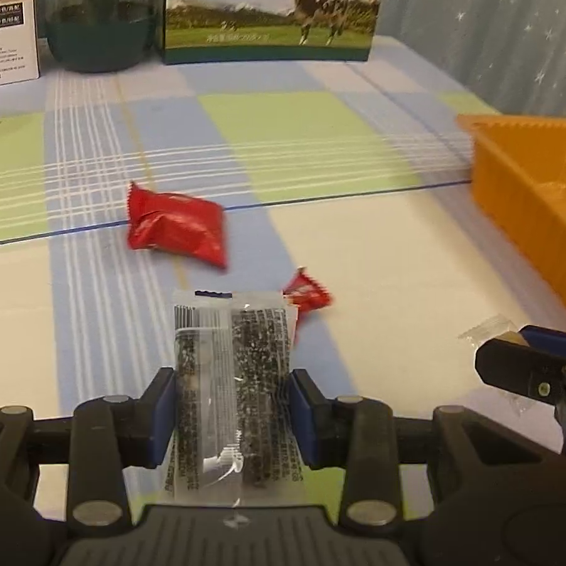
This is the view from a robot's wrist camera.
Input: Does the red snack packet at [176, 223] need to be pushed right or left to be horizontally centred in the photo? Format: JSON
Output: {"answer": "right"}
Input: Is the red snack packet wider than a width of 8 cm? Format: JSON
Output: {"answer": false}
